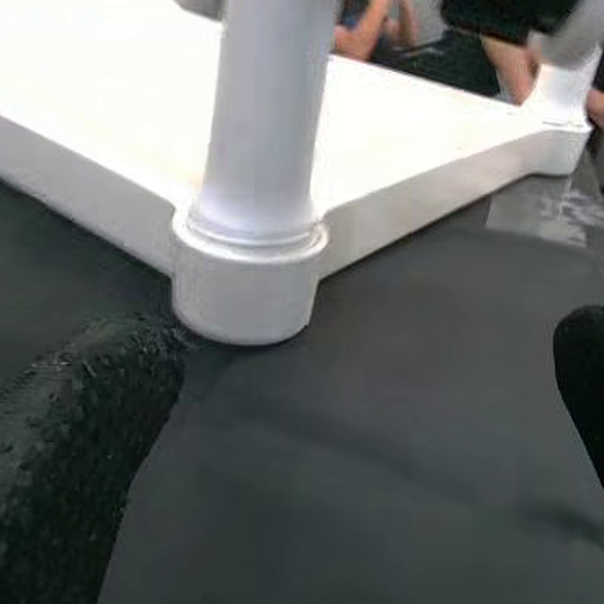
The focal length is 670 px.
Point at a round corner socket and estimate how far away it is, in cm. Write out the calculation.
Pixel: (244, 296)
Opposite edges: (173, 274), (316, 288)
Size in pixels = sqrt((316 - 173)**2 + (288 - 274)**2) = 144 px
True size ~ 5.5 cm
Distance from the camera = focal length * true size / size in pixels = 670 * 5.5 / 144 = 25.6 cm
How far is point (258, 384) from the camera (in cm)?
24.8
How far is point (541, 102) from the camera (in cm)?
48.4
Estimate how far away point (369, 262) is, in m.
0.347
